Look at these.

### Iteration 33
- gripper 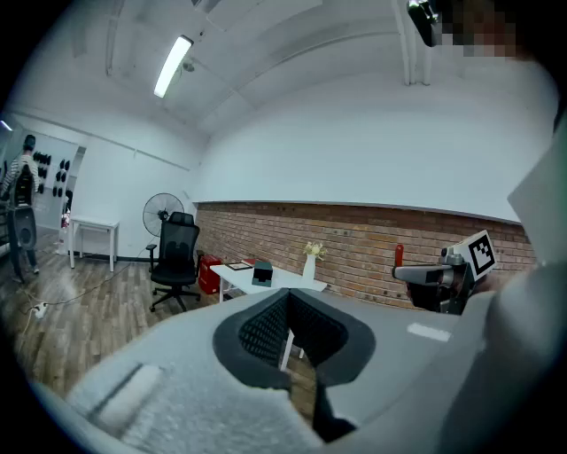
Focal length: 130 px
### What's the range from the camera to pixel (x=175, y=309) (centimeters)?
In this image, the depth of pixel (x=175, y=309) is roughly 115.1 cm.

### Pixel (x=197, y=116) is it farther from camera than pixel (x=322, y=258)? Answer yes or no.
yes

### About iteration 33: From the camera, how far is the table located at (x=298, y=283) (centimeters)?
The camera's distance to the table located at (x=298, y=283) comes out to 101.1 cm.


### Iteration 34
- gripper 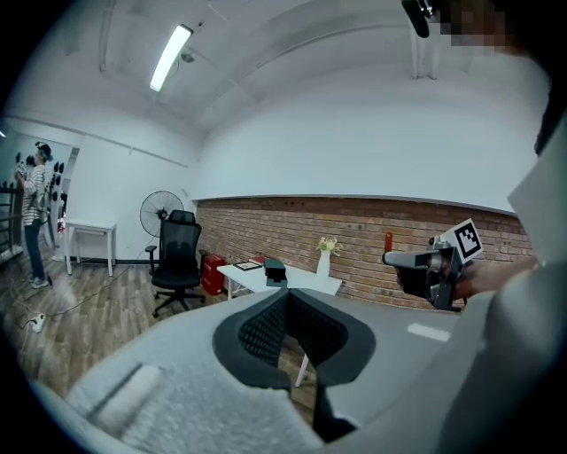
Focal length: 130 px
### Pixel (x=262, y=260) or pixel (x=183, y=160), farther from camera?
Of pixel (x=262, y=260) and pixel (x=183, y=160), the one sitting further away is pixel (x=183, y=160).

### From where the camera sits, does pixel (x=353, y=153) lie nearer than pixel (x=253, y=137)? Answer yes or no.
yes

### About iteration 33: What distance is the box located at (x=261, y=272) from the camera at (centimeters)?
From where the picture was taken, the box located at (x=261, y=272) is about 102.1 cm away.

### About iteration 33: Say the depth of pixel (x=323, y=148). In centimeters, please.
The camera's distance to pixel (x=323, y=148) comes out to 111.2 cm.

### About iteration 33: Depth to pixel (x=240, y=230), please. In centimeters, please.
The depth of pixel (x=240, y=230) is 177.3 cm.

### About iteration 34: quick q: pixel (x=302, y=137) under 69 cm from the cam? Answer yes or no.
no

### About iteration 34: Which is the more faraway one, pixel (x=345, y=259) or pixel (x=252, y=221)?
Of pixel (x=345, y=259) and pixel (x=252, y=221), the camera is farther from pixel (x=252, y=221).

